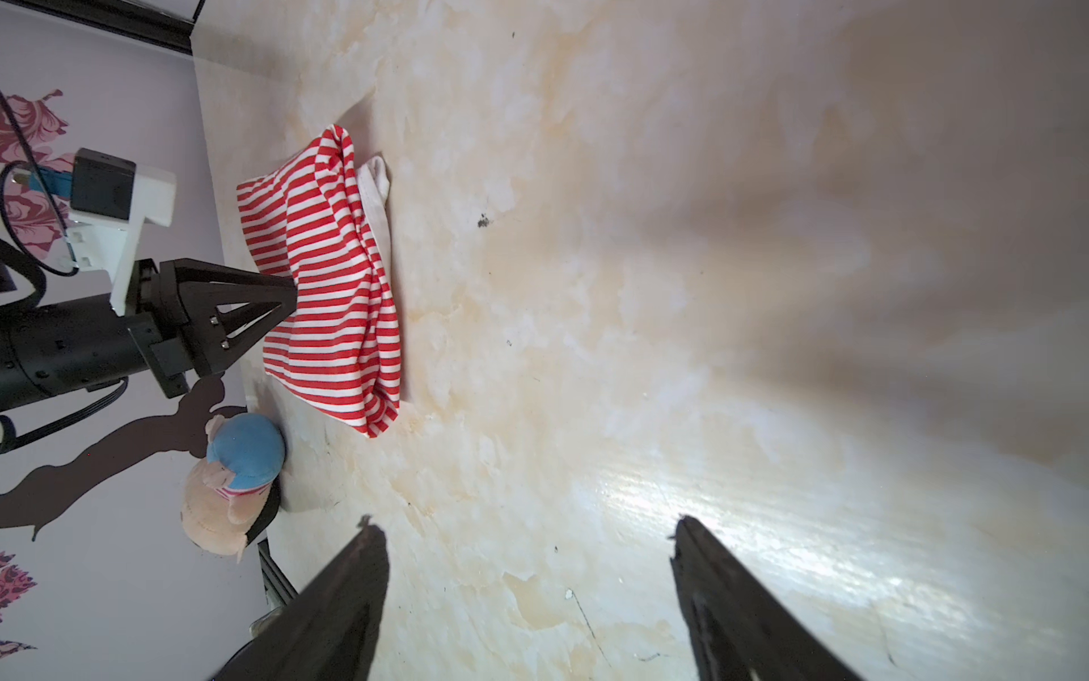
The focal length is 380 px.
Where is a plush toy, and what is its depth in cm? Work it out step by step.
Position in the image: (228, 480)
Endpoints: (206, 549), (255, 414)
Size in pixels = √((255 - 206)² + (549 - 414)²) = 144 px
True size ≈ 16.0 cm
Distance from the camera = focal length · true size / size in pixels = 380 · 16.0 / 144 = 42.2 cm
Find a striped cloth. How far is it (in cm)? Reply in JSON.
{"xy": [334, 348], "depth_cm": 27.1}
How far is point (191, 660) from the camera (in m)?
0.596
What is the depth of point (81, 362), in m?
0.252
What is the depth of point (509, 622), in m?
0.227
